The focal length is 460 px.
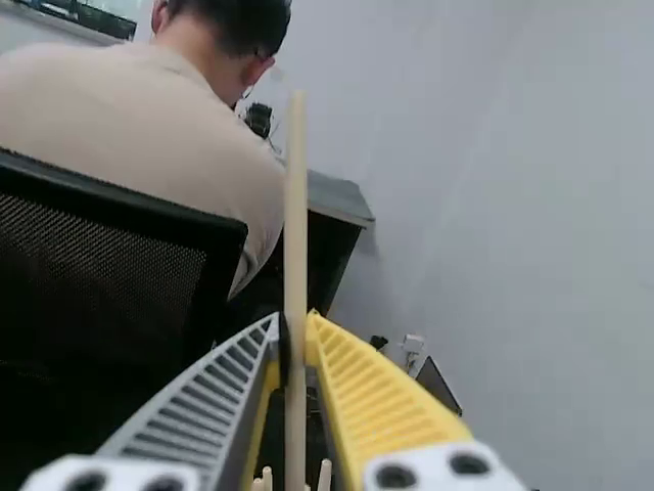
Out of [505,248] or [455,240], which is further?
[455,240]

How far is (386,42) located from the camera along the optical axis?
1.761 metres

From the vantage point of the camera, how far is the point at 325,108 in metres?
1.876

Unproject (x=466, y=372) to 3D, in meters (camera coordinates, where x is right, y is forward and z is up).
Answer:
(0.447, 1.385, -0.396)

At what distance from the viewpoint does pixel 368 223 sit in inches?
70.95

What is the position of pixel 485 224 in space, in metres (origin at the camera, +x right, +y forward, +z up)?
(0.523, 1.435, 0.046)

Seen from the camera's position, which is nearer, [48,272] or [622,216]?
[48,272]

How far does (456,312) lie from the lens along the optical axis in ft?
4.939

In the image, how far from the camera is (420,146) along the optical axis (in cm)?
178.5

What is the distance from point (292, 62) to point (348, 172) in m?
0.485

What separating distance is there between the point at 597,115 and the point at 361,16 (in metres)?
0.997

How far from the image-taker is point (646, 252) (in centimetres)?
87.8

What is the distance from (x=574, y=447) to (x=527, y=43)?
1.106 meters

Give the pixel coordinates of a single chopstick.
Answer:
[295, 204]

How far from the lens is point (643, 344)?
843 millimetres

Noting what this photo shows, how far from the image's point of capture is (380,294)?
194.9 centimetres

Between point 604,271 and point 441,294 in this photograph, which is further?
point 441,294

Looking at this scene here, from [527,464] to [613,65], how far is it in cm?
92.4
